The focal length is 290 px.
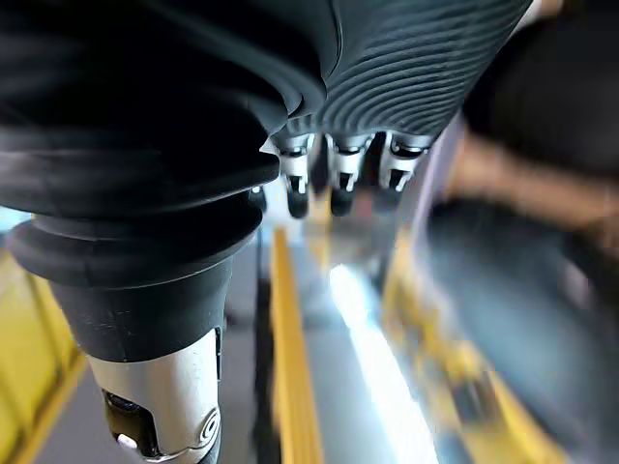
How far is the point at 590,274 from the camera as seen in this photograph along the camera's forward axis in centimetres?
22.3

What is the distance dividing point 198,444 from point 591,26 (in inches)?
15.78

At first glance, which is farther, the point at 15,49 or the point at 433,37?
the point at 433,37

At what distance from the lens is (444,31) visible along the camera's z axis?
0.212 ft

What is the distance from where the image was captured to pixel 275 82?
55 millimetres

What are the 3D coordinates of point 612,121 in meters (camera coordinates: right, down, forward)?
(0.253, -0.100, 0.231)

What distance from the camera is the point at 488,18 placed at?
0.064 metres

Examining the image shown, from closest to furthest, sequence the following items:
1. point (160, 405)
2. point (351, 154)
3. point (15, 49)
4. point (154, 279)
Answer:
point (15, 49), point (154, 279), point (160, 405), point (351, 154)

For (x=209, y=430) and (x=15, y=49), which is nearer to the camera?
(x=15, y=49)

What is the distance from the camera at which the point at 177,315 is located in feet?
0.220

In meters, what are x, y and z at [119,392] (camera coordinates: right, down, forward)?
(-0.043, 0.036, 0.071)

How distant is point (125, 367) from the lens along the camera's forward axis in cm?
6.8

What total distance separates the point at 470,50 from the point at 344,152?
3.14 inches

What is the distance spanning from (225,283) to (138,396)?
1.34 inches

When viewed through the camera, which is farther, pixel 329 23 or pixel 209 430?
pixel 209 430

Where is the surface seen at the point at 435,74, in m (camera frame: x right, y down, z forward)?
(0.036, -0.045, 0.078)

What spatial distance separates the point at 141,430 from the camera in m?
0.075

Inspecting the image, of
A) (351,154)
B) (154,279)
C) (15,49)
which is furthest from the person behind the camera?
(351,154)

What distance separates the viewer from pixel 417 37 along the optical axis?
0.063 m

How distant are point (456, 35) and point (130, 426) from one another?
12.2cm

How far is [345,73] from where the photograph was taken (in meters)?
0.072

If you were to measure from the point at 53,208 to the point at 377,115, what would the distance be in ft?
0.280
